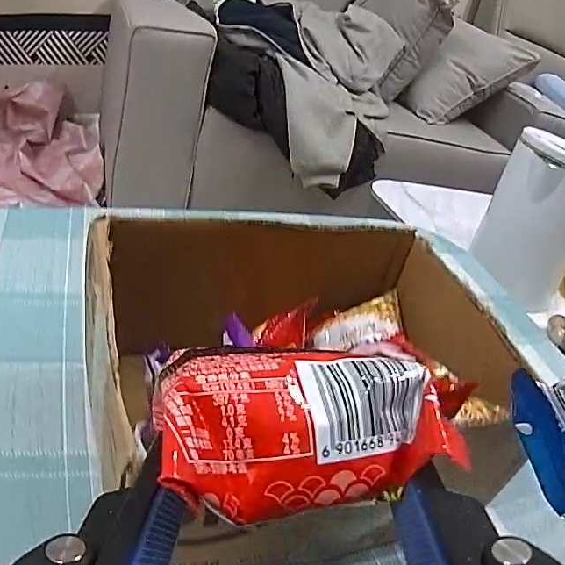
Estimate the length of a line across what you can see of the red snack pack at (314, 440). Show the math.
True size ~ 3.3 cm
Endpoints: (302, 349), (323, 507)
Apparent size = sqrt((323 - 302)**2 + (507 - 349)**2) = 159 px
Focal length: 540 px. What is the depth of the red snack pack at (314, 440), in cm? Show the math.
Distance = focal length * true size / apparent size = 540 * 3.3 / 159 = 11.2 cm
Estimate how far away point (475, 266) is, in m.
0.75
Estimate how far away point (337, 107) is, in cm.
150.5
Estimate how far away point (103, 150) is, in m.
1.72
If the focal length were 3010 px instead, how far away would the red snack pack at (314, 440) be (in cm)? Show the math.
Distance = focal length * true size / apparent size = 3010 * 3.3 / 159 = 62.5 cm
